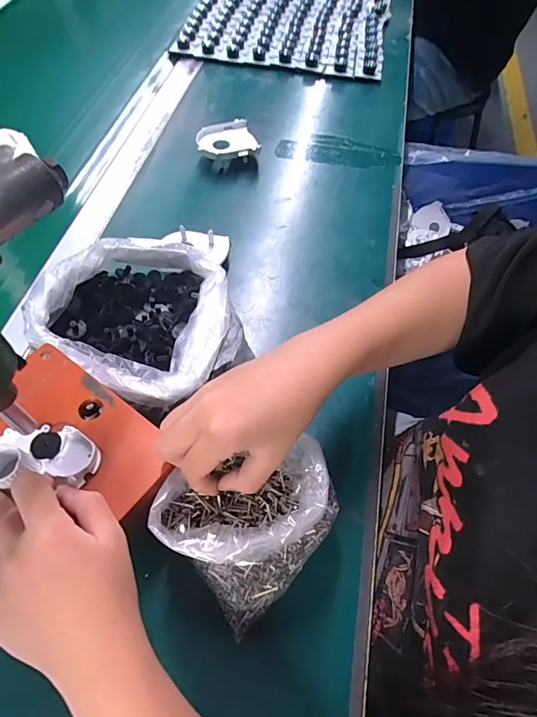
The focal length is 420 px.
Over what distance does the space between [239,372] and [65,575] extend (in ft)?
0.497

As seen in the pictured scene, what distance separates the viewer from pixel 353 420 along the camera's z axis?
398 mm

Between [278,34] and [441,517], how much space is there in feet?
2.783

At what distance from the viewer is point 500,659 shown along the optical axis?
0.173 metres

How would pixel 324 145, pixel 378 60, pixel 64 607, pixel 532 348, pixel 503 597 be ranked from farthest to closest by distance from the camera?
pixel 378 60
pixel 324 145
pixel 532 348
pixel 64 607
pixel 503 597

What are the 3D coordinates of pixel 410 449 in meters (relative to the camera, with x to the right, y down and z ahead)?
(0.123, 0.081, 0.366)

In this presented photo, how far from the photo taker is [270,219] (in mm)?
540

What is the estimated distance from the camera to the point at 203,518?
0.289m

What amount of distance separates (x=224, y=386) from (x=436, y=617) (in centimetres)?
17.5

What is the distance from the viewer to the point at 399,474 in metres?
0.368

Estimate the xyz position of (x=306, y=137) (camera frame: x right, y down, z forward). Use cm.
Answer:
(5.4, -31.7, 63.6)

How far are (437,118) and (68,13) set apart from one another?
46.17 inches

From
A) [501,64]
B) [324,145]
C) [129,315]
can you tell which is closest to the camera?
[129,315]

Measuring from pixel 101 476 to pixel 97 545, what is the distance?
59 mm

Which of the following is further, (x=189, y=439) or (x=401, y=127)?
(x=401, y=127)

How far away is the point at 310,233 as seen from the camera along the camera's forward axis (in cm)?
52.0

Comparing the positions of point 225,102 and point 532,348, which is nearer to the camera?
point 532,348

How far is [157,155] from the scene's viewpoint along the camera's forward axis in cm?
61.4

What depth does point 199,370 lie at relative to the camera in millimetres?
356

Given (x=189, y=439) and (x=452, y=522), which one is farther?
(x=189, y=439)

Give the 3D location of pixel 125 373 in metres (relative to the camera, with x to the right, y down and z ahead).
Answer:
(-0.118, 0.014, 0.346)

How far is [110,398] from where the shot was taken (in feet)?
1.038

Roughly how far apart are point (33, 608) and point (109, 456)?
0.339 feet
